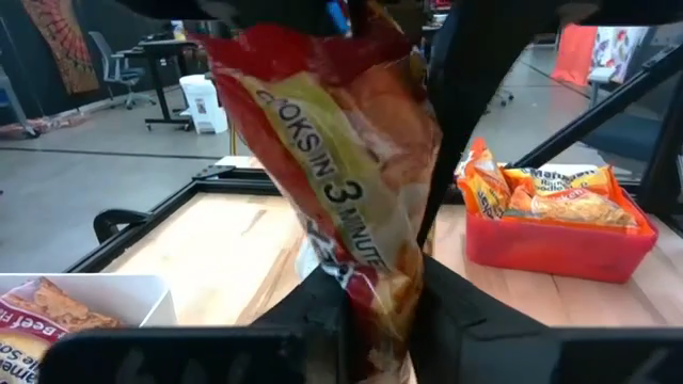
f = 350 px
> How much farther off is point (211,137) than point (253,292) (cm)?
350.0 cm.
> If I'm looking through this camera, how far away is point (332,271) (cm)?
7.7 cm.
> What's the z-distance of point (2,259) from the camera (cm)?
197.3 cm.
> Could you figure out which of point (195,276) and point (537,360) is farther away?
Point (195,276).
> What's the length of the vector from point (14,141) to point (195,276) (cm)?
528.9 cm.
> How far does point (2,259) sit from point (537,360) (cm)?
279.7 cm.
